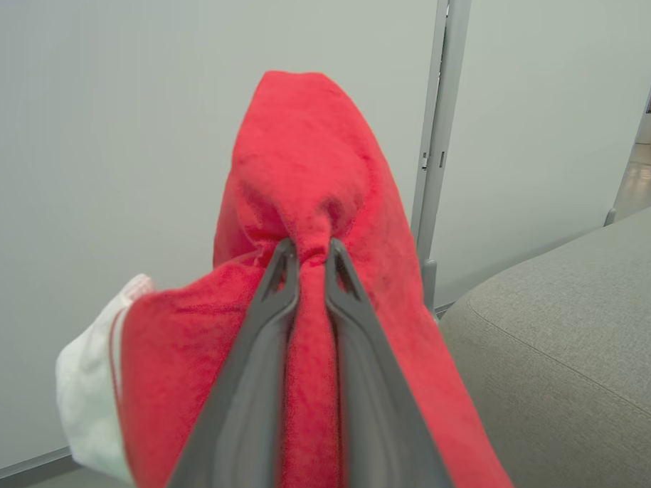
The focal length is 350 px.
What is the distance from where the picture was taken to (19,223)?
39.2cm

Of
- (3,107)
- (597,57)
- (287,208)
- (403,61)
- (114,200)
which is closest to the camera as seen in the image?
(287,208)

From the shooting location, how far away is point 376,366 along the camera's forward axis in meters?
0.068

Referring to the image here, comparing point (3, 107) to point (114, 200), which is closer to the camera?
point (3, 107)

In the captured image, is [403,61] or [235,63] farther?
[403,61]

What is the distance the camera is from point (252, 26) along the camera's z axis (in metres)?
0.448

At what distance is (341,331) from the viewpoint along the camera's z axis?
7.6 cm

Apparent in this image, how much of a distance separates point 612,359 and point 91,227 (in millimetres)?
654

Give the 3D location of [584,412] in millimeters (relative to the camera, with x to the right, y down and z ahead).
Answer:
(281, 183, 391)

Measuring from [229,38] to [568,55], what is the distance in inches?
33.29

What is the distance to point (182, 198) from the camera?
1.610 ft

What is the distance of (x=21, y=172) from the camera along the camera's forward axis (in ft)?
1.226

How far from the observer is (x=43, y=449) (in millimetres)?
514

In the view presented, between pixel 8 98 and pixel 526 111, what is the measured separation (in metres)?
0.981

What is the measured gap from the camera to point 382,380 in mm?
66

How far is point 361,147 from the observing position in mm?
119

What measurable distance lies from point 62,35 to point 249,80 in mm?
225

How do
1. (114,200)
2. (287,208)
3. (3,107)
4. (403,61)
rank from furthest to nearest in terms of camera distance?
(403,61) > (114,200) > (3,107) > (287,208)

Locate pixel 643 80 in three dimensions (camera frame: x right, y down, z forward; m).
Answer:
(1.001, -0.513, 1.093)

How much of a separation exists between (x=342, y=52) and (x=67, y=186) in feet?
1.443

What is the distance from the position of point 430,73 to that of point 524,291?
1.387ft

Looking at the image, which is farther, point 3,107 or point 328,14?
point 328,14

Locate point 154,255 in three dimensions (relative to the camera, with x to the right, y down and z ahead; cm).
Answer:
(-25.3, 1.7, 49.9)
